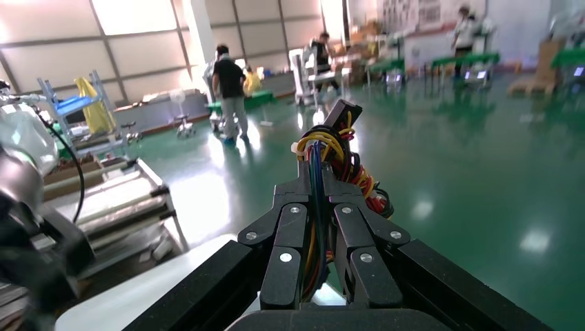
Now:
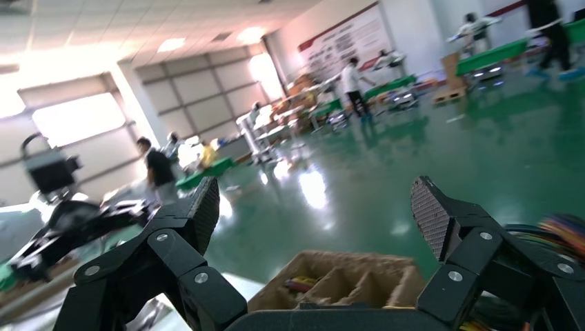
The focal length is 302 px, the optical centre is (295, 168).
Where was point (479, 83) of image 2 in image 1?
[572, 83]
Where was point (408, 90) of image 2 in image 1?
[484, 69]
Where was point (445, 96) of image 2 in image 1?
[527, 87]
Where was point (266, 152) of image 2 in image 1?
[311, 96]
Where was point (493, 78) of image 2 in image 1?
out of view
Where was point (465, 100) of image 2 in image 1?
[549, 98]
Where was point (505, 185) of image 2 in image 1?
[570, 216]
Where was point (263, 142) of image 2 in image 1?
[310, 84]
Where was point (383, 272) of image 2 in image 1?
out of view
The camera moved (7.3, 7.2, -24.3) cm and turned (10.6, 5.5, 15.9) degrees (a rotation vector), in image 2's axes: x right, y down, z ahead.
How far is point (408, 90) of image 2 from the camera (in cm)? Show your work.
Same point in image 1: (484, 69)
Lens distortion: small
Without the rotation = (484, 69) rotated by (-10.6, -5.5, -15.9) degrees = (414, 92)
Shift in x = 414 − 408 = 6 px, too small to triangulate
Estimated depth ≈ 693.7 cm
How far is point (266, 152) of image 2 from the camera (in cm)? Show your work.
Same point in image 1: (311, 96)
Lens distortion: small
Without the rotation = (311, 96) rotated by (-10.6, -5.5, -15.9) degrees = (270, 155)
Shift in x = 270 − 266 = 4 px, too small to triangulate
Estimated depth ≈ 705.3 cm
